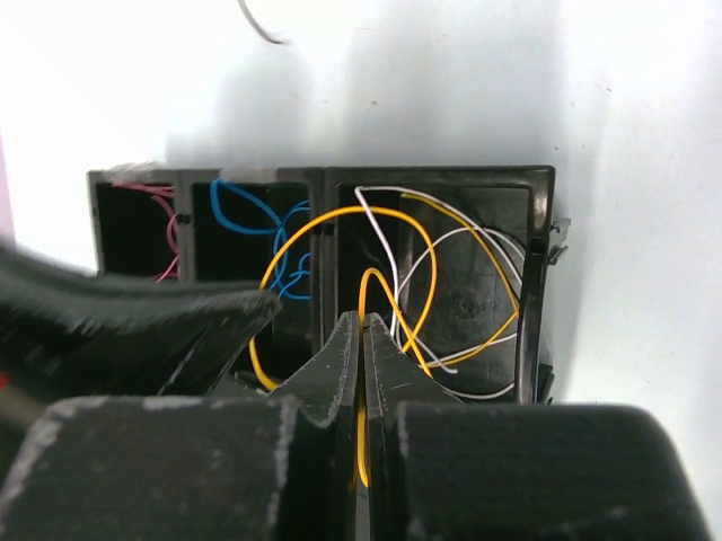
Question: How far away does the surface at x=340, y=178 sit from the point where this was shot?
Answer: approximately 24.6 centimeters

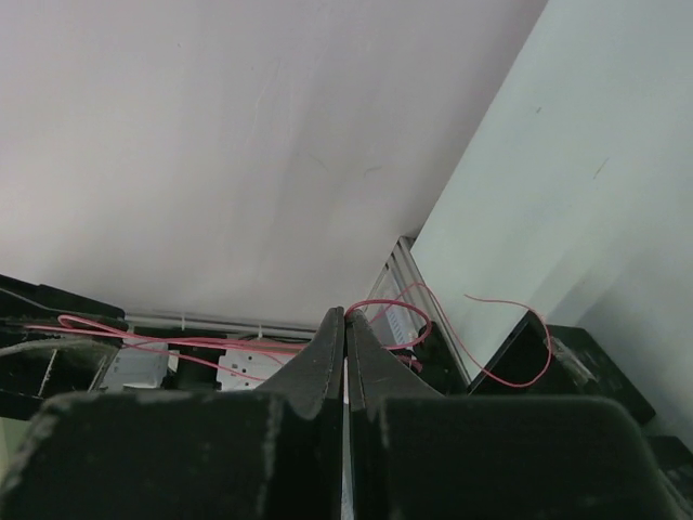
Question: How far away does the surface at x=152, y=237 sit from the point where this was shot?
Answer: approximately 74.1 centimeters

